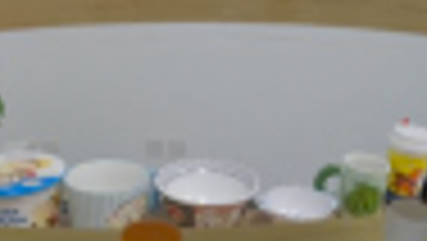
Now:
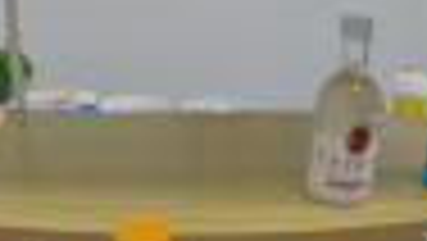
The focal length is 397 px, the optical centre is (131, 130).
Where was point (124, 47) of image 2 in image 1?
[100, 78]
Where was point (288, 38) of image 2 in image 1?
[270, 66]
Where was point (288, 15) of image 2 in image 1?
[270, 42]
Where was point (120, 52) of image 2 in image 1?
[96, 82]
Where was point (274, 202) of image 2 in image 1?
out of view
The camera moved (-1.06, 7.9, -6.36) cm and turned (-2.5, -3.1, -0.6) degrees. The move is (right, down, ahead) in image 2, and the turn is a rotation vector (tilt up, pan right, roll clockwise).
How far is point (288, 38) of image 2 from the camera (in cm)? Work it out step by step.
Same point in image 1: (270, 66)
Lens distortion: too large to triangulate
Depth by eye ≈ 188.1 cm
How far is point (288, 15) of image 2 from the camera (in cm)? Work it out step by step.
Same point in image 1: (270, 42)
Lens distortion: too large to triangulate
Depth by eye ≈ 184.4 cm
